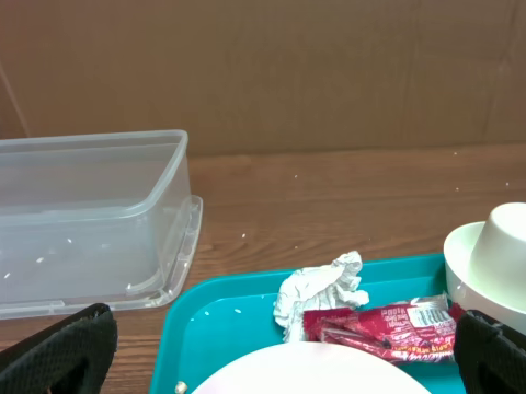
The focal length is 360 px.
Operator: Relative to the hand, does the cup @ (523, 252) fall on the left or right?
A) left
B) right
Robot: B
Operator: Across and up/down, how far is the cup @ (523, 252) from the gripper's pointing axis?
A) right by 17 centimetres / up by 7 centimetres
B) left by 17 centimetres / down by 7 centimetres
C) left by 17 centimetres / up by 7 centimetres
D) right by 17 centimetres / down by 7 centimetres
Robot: D
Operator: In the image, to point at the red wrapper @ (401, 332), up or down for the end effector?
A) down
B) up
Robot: A
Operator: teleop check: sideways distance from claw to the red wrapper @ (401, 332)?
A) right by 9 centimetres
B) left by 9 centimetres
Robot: A
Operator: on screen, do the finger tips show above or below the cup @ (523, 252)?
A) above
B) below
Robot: B
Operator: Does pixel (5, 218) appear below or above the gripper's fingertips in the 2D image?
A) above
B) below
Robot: A
